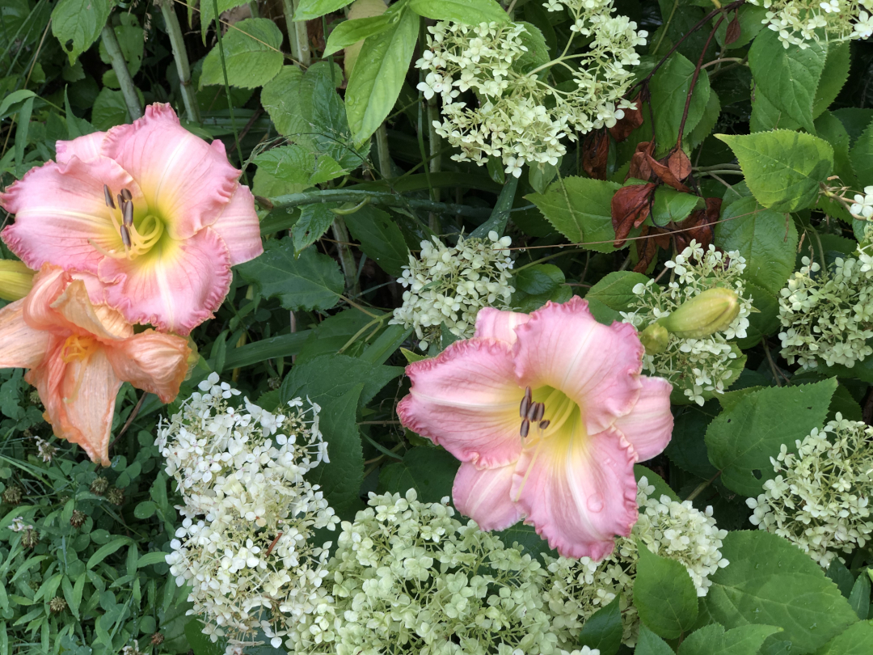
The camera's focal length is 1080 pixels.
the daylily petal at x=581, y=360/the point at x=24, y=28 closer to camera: The daylily petal at x=581, y=360
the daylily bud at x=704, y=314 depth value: 0.537 m
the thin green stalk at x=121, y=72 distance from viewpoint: 0.823 m
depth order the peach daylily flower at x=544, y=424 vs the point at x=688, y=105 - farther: The point at x=688, y=105
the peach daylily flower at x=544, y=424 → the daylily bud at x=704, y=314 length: 0.097 m
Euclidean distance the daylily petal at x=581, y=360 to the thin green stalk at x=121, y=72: 0.482 m
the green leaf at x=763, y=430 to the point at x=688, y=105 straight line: 0.193 m
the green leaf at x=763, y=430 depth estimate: 0.600 m
